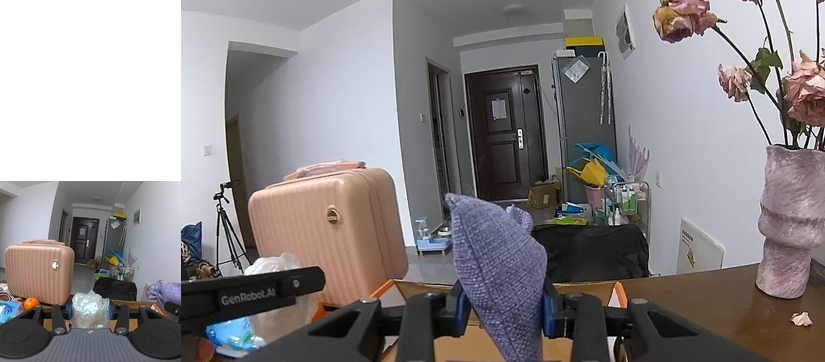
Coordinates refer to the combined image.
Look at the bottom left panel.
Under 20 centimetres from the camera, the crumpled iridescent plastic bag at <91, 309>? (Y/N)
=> Y
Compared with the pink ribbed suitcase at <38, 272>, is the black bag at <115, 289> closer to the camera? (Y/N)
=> N
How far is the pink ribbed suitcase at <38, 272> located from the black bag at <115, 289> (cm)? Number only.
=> 97
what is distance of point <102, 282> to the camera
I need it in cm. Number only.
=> 120
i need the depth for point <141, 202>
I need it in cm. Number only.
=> 161
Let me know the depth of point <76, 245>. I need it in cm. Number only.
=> 460
